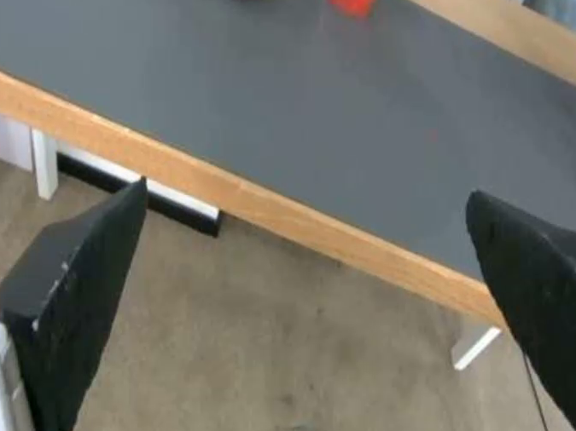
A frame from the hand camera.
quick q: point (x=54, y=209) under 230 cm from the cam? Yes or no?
yes
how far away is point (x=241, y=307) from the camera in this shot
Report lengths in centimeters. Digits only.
113
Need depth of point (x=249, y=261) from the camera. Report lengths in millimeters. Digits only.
1227
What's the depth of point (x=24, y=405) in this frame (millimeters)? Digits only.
78
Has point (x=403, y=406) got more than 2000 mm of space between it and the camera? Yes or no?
no
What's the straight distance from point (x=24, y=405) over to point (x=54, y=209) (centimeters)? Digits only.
116
